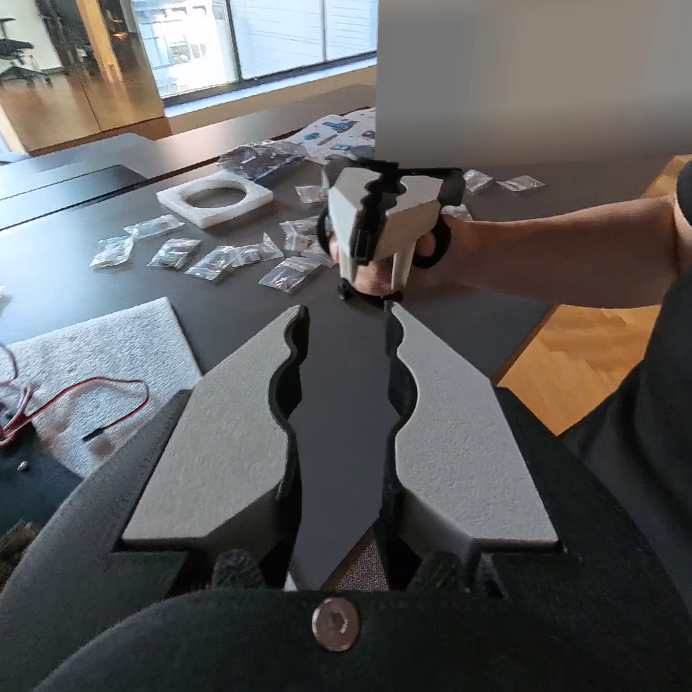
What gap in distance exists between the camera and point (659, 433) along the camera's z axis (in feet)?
0.699

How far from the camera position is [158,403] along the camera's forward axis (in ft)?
1.034

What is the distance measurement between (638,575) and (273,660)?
5.2 cm

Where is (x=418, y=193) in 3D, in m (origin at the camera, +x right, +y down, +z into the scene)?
(0.040, -0.084, 0.224)

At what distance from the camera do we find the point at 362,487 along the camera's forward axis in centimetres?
26.9

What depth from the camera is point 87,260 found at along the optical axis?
0.469 meters

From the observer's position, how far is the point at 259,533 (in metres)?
0.070

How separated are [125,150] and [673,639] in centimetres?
89.4

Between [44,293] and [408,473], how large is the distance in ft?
1.586

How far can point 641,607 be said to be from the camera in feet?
0.179

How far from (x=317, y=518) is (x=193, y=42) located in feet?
14.485

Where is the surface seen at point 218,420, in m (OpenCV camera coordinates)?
(-0.027, 0.016, 0.086)

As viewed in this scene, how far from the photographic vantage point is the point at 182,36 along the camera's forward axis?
3395 millimetres

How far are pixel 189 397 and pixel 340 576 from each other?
198mm

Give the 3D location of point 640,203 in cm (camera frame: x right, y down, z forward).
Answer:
(25.7, -12.3, 35.0)

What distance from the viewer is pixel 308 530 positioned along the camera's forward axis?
24.9 cm

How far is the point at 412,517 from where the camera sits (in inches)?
2.75

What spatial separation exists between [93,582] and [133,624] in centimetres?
1.3
